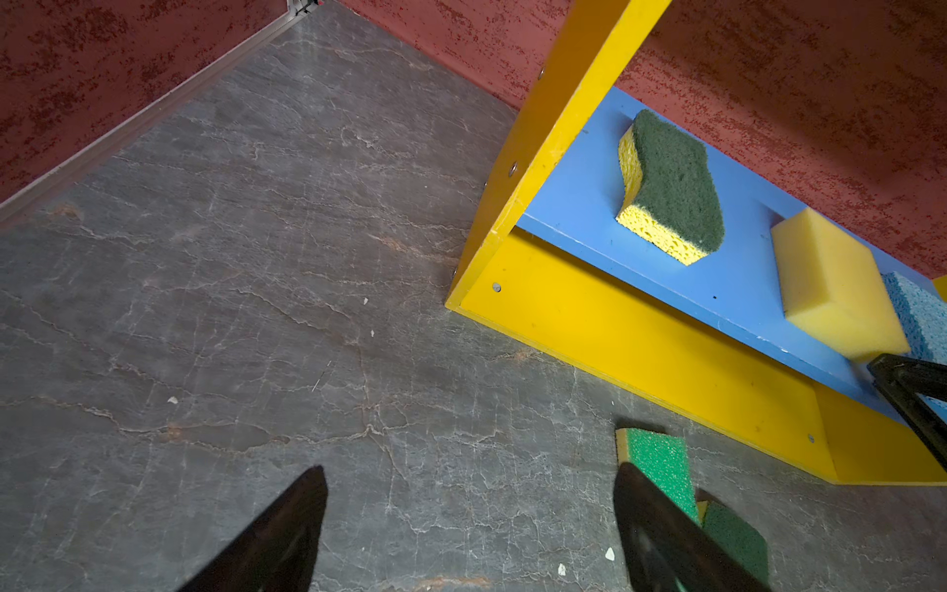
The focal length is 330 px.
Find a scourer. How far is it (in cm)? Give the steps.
Location: (672, 212)
Edge pixels: (619, 157), (722, 222)
Size in the image = √((722 - 619)² + (222 - 157)²) = 122 px
Physical size ≈ 8.5 cm
Depth = focal length × physical size / size in the image = 330 × 8.5 / 122 = 23.0 cm
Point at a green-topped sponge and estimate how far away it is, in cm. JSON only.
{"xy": [731, 533], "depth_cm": 29.8}
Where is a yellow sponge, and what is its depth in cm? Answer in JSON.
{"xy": [836, 303], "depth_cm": 23.1}
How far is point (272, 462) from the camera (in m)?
0.230
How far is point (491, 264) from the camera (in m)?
0.349
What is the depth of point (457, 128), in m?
0.441
